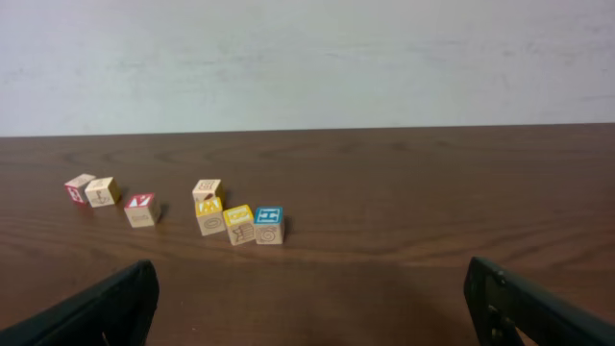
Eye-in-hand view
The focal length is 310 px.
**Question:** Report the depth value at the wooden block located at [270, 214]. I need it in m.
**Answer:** 0.342

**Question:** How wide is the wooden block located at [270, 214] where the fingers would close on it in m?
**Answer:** 0.030

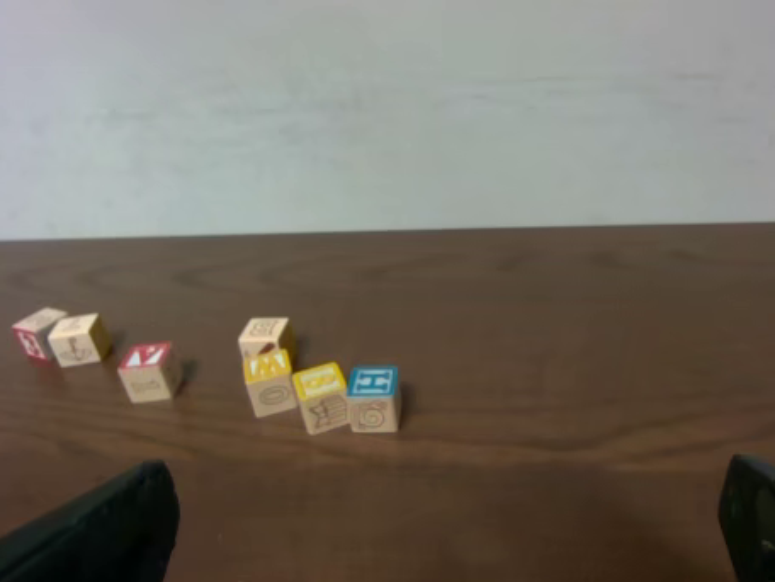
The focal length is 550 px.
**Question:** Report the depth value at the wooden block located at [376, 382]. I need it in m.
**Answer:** 0.341

